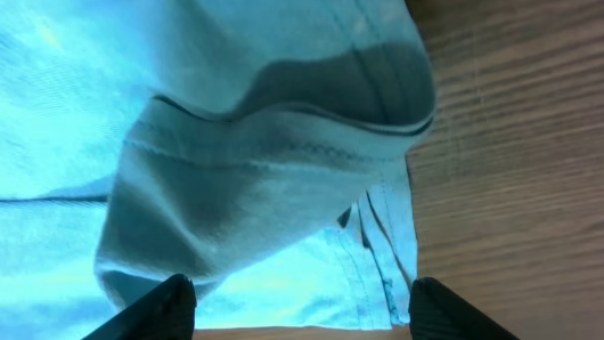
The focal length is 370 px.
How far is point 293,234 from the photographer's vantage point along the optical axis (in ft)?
0.36

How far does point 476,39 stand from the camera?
0.10 metres

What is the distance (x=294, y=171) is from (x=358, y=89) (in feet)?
0.09

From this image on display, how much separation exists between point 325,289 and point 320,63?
12.1 centimetres

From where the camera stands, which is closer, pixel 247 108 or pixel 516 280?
pixel 247 108

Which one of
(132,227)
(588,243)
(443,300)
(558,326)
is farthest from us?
(558,326)

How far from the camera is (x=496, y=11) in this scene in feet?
0.31

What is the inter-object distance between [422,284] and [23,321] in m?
0.24

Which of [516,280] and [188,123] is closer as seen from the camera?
[188,123]

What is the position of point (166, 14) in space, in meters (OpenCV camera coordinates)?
(-0.033, -0.038, 0.090)

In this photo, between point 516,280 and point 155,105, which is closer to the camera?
point 155,105

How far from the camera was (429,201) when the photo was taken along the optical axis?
0.14m

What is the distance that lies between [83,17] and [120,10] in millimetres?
11

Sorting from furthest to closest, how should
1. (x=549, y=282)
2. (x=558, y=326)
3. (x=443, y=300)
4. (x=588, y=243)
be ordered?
(x=558, y=326)
(x=549, y=282)
(x=588, y=243)
(x=443, y=300)

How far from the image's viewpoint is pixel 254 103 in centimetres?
10.4

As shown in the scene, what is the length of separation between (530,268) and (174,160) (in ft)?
0.53

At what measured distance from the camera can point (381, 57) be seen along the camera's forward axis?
0.09 metres

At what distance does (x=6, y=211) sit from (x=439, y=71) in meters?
0.17

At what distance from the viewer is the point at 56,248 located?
0.502 ft

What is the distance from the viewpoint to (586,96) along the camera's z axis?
0.11 metres

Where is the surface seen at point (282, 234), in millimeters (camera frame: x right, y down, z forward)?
(-6, 18, 107)

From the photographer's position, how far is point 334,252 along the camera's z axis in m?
0.16

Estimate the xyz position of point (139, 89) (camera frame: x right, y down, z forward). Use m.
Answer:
(-0.049, -0.024, 0.110)
